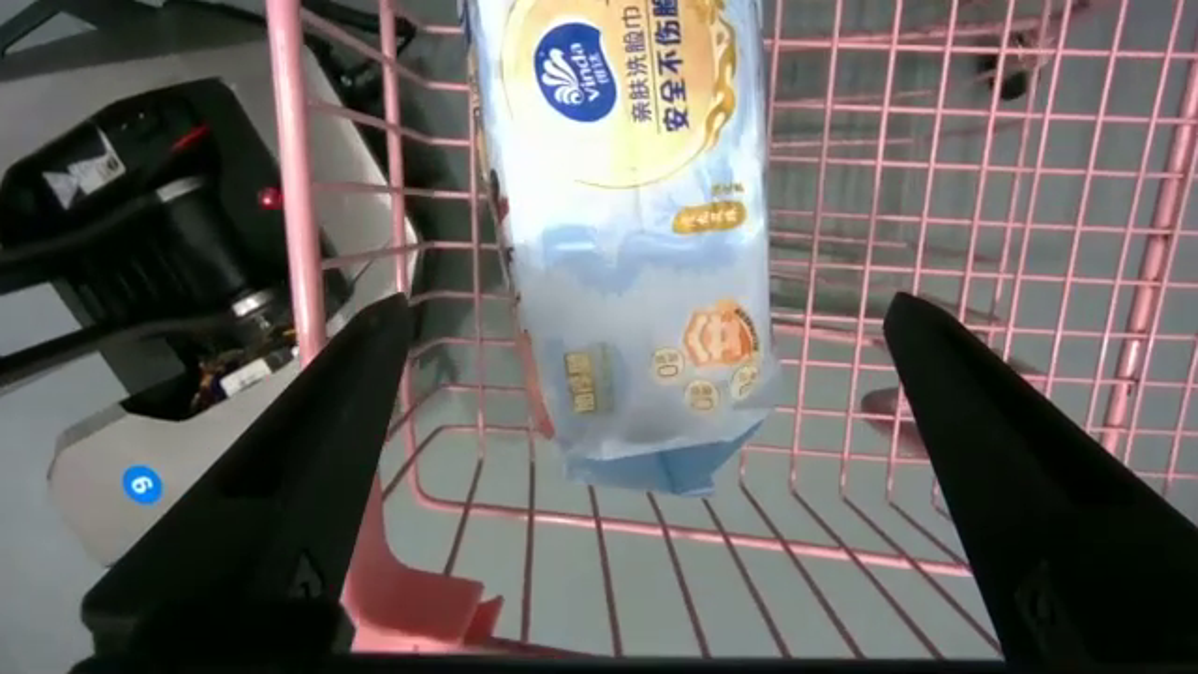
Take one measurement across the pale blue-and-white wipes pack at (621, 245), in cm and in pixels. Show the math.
True span ≈ 7.1 cm
Opposite edges: (510, 252), (768, 237)
Apparent span = √((768 - 510)² + (252 - 237)²) = 258 px
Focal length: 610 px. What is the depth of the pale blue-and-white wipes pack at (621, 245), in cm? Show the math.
Distance = focal length · true span / apparent span = 610 · 7.1 / 258 = 16.8 cm
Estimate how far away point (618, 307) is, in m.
0.171
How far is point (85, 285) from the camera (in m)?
0.757
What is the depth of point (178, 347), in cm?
81.2
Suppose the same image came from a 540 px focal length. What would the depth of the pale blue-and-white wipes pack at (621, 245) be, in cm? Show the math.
Distance = focal length · true span / apparent span = 540 · 7.1 / 258 = 14.9 cm
